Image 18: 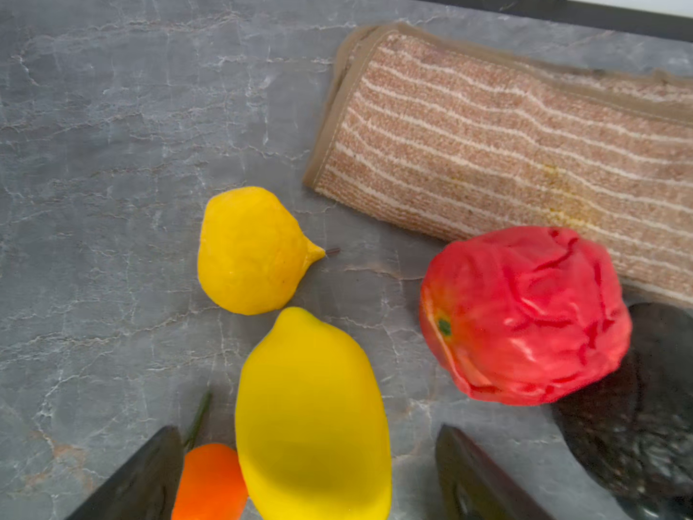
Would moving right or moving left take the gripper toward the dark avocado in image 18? Right
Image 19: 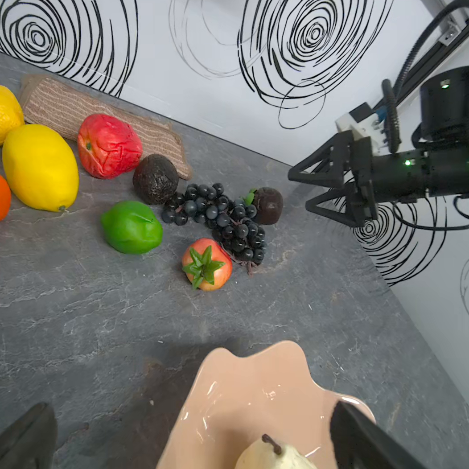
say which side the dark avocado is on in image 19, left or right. Left
